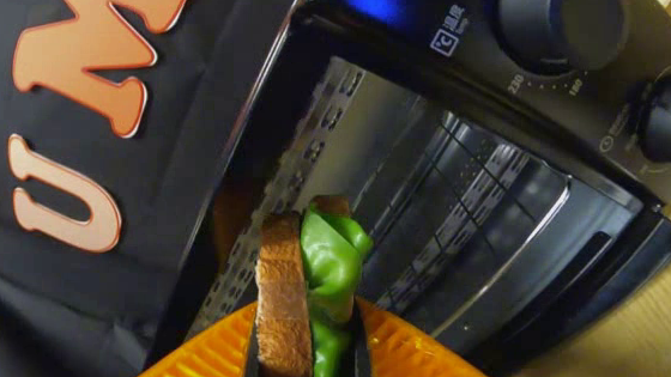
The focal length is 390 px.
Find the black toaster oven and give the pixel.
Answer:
(483, 93)

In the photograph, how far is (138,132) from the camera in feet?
1.87

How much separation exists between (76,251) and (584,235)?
89.7 cm

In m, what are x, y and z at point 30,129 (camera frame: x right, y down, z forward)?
(-0.564, -0.108, 0.561)

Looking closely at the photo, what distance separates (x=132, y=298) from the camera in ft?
2.61

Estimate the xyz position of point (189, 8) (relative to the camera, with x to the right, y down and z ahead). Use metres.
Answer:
(-0.201, -0.285, 0.466)

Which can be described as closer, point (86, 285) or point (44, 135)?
point (44, 135)

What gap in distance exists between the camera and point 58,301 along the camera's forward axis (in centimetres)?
78.9

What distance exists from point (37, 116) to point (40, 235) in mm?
341

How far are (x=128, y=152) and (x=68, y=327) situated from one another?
23.68 inches

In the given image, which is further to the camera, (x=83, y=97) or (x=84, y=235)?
(x=84, y=235)

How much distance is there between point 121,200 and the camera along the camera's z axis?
644 mm

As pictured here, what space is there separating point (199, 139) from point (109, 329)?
0.66 meters

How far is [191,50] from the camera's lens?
501 millimetres

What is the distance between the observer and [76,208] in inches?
25.89

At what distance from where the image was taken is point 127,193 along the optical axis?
0.64m

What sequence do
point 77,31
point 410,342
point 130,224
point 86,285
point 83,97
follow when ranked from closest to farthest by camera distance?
point 410,342
point 77,31
point 83,97
point 130,224
point 86,285

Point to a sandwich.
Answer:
(303, 321)

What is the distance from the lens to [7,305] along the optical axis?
702 mm
